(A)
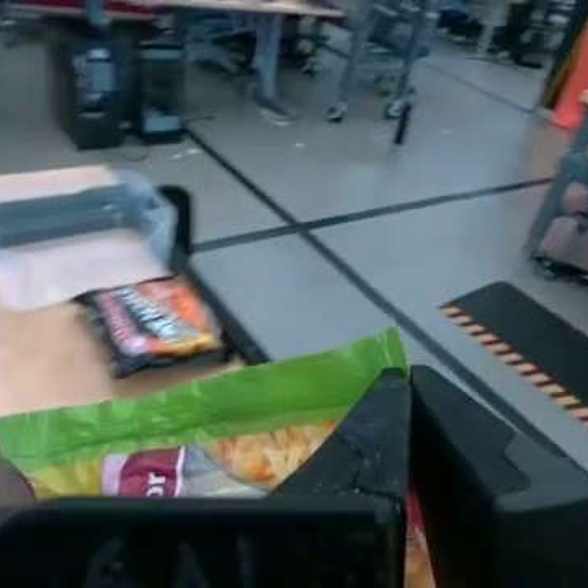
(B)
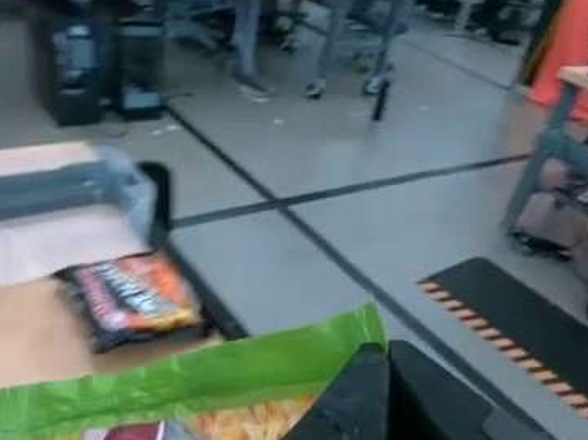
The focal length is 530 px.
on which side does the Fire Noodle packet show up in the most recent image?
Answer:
left
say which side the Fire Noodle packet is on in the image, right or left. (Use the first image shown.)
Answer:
left
